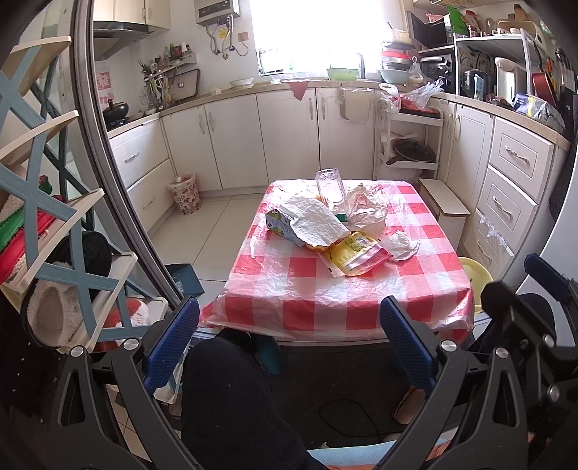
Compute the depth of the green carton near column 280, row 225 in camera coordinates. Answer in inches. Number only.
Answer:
20.1
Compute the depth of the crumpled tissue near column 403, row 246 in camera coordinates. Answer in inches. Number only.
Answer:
16.9
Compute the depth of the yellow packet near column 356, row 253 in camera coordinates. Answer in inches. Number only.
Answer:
17.0
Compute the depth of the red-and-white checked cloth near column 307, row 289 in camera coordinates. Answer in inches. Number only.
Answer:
15.3
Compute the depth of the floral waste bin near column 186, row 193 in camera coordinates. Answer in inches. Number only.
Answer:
57.0
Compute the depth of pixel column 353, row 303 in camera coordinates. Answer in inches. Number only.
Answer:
13.9
